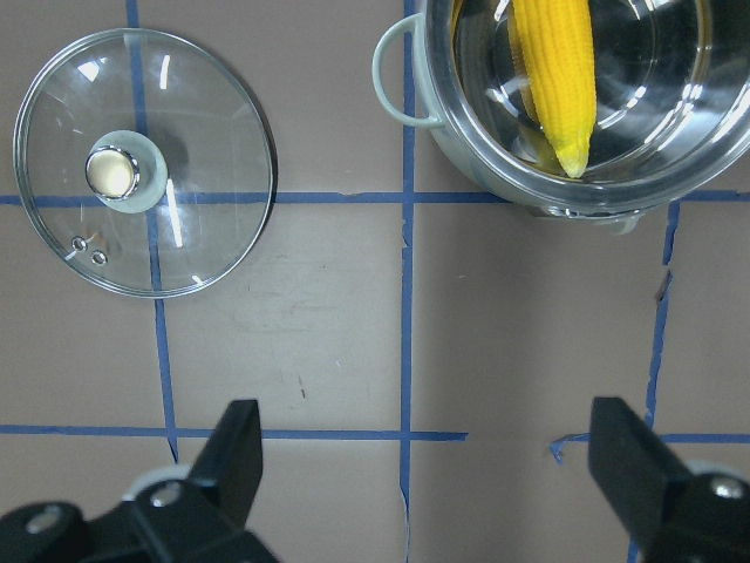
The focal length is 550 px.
Is the tool tip left of the lid @ (x=144, y=155)? Return a boolean.

False

Relative to the gripper, how far over to the left or right is the corn @ (x=551, y=29) (millimeters)? Roughly is fine. Use signs: + is right.

97

How far must you still advance to be level with the lid @ (x=144, y=155) (millimeters)? Roughly is fine.

311

how far forward along the gripper's axis is the corn @ (x=551, y=29) relative to the finger tips
(in millimeters) Roughly is fine.

255

